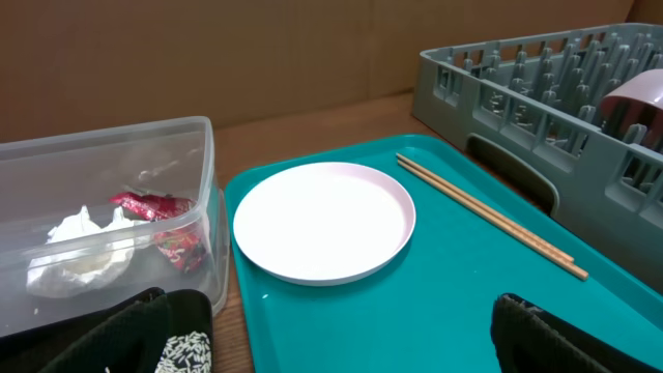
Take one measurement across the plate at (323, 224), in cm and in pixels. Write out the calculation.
Real span ≈ 18.2 cm
Edge pixels: (233, 224), (413, 224)
Span in pixels = 413 - 233 = 180 px
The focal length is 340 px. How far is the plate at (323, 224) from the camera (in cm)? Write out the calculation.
Depth = focal length * real span / span in pixels = 340 * 18.2 / 180 = 34.4 cm
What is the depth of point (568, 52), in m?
0.62
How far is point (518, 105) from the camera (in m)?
0.39
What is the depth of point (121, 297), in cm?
24.1
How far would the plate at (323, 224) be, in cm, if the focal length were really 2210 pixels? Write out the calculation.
Depth = focal length * real span / span in pixels = 2210 * 18.2 / 180 = 223.5 cm
